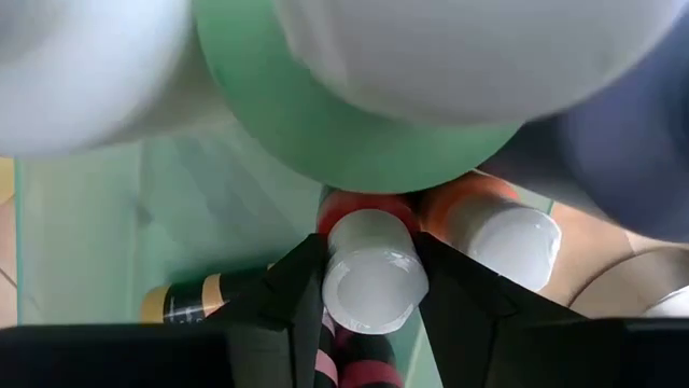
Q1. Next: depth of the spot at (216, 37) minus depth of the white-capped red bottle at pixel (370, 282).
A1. -0.043 metres.

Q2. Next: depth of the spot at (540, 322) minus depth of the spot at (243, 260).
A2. -0.139 metres.

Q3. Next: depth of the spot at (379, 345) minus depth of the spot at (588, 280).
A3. -0.028 metres.

